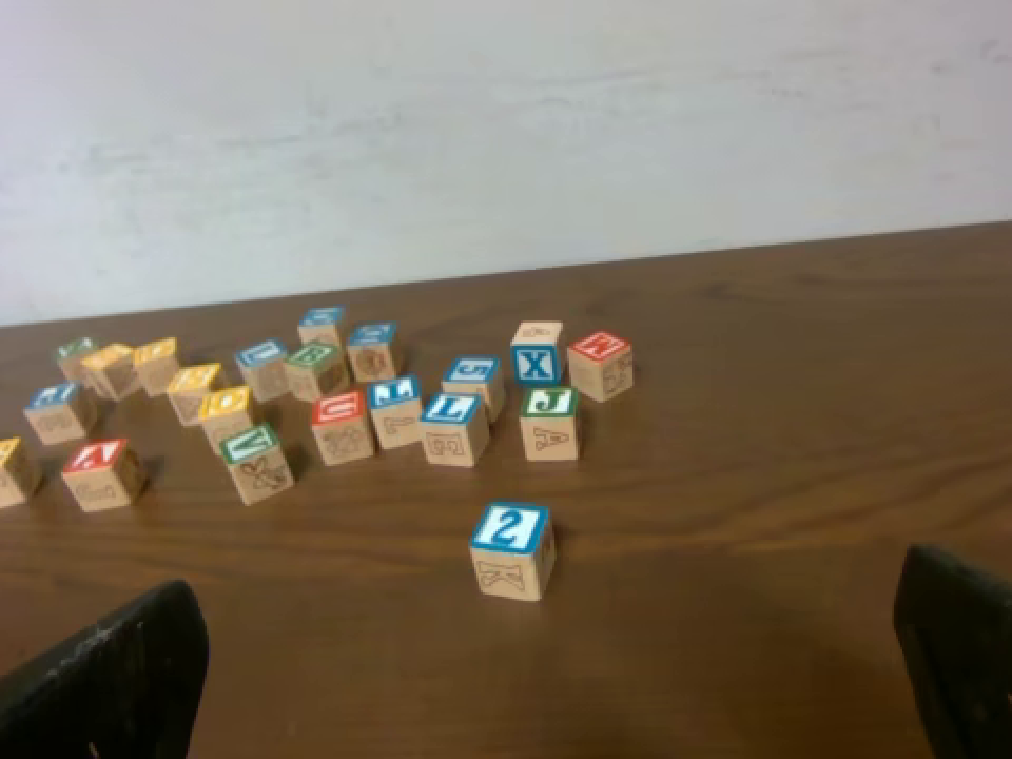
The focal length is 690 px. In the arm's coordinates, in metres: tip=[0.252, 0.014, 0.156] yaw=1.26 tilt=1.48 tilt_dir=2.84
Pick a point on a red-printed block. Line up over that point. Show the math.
Red-printed block: pixel (98, 454)
Going straight down, the gripper lands: below the picture
Error right in the picture: about -0.271 m
Error up in the picture: about 0.258 m
Picture right, in the arm's axes = (cos(yaw), sin(yaw)) = (cos(1.26), sin(1.26)) = (0.306, 0.952)
Picture up, in the arm's axes = (-sin(yaw), cos(yaw)) = (-0.952, 0.306)
Move = error right * picture right + error up * picture up = -0.271 * (0.306, 0.952) + 0.258 * (-0.952, 0.306) = (-0.329, -0.179) m
Goal = tip + move = (0.252, 0.014) + (-0.329, -0.179) = (-0.077, -0.165) m
Length of the move = sqrt((-0.329)^2 + (-0.179)^2) = 0.375 m
Lined up before the move (within 0.02 m)? 0.375 >= 0.02, so no
